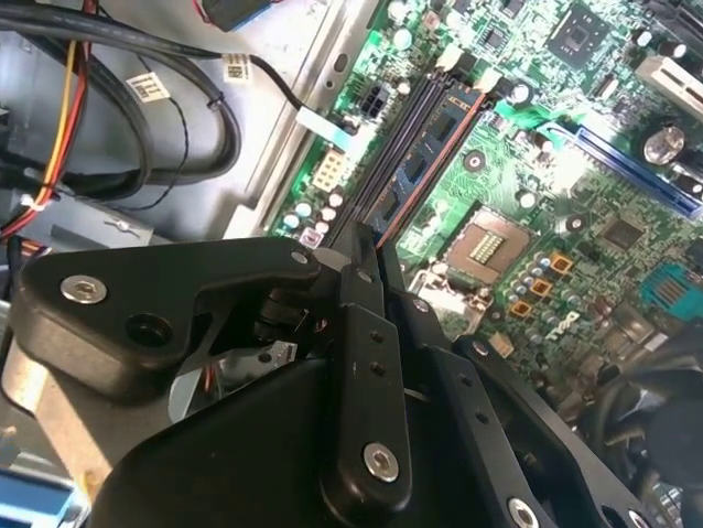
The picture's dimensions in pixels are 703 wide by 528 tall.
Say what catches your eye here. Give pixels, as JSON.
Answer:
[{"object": "ram", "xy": [434, 153]}]

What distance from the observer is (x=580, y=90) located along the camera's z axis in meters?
0.22

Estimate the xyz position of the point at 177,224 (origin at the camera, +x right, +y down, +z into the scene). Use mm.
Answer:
(-105, -24, 262)

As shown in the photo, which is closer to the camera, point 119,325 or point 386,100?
point 119,325

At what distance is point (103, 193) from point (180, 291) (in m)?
0.18

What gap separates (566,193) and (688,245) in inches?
3.57

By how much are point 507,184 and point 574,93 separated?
55 mm

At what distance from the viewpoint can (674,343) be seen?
23.1cm

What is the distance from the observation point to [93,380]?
0.212ft

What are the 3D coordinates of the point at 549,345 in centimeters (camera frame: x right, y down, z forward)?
(13.7, 5.6, 30.0)

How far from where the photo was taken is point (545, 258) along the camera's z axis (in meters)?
0.26

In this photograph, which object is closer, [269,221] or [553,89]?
[553,89]

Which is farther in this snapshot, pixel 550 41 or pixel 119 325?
pixel 550 41

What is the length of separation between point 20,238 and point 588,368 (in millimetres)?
349

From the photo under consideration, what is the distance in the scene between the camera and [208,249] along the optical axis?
3.74 inches

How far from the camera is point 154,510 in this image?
51 millimetres

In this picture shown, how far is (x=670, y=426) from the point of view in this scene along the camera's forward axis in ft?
0.71

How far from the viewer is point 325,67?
8.64 inches
